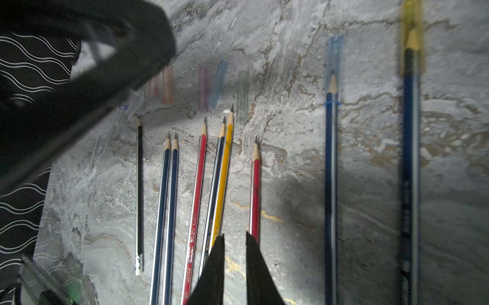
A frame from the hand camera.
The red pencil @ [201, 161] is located 9.1 centimeters from the end effector's fingertips.
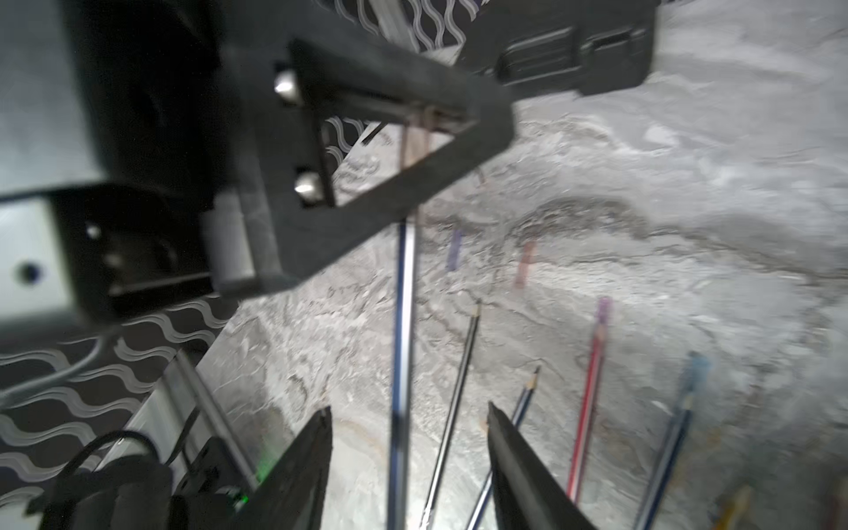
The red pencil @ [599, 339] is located 20.9 centimeters from the end effector's fingertips.
